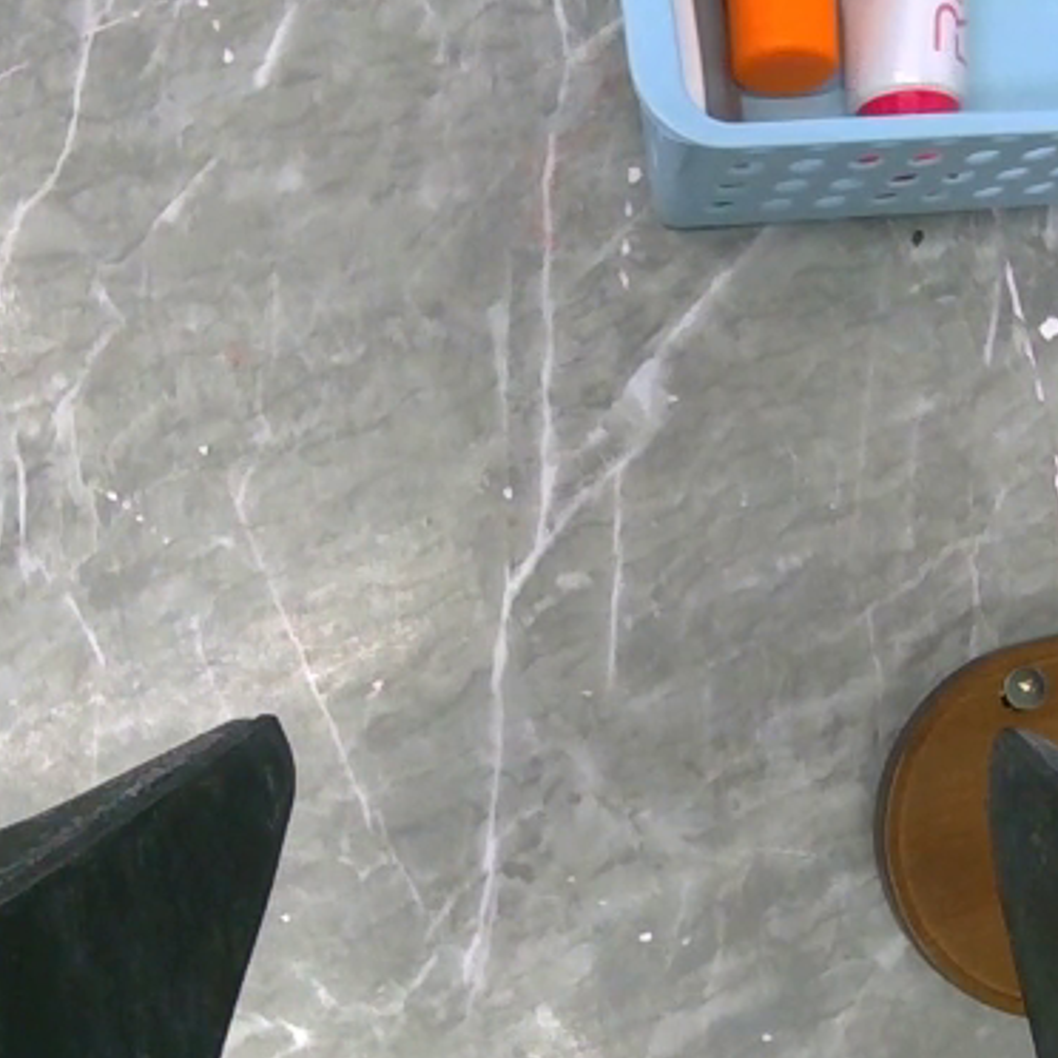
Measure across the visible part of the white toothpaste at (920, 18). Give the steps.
True span ~ 3.1 cm
Opposite edges: (846, 18), (965, 18)
Apparent span = 965 - 846 = 119 px
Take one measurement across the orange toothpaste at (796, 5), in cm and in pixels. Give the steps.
True span ~ 2.8 cm
Opposite edges: (728, 10), (835, 3)
Apparent span = sqrt((835 - 728)**2 + (10 - 3)**2) = 107 px
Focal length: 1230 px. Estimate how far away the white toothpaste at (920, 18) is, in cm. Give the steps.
Distance from the camera = focal length * true span / apparent span = 1230 * 3.1 / 119 = 32.0 cm
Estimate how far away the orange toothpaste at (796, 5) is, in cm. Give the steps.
Distance from the camera = focal length * true span / apparent span = 1230 * 2.8 / 107 = 32.2 cm
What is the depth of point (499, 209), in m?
0.334
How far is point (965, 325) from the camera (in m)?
0.354
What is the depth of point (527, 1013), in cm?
33.0
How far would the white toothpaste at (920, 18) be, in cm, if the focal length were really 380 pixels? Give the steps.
Distance from the camera = focal length * true span / apparent span = 380 * 3.1 / 119 = 9.9 cm
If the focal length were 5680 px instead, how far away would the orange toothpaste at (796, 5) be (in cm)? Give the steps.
Distance from the camera = focal length * true span / apparent span = 5680 * 2.8 / 107 = 148.6 cm
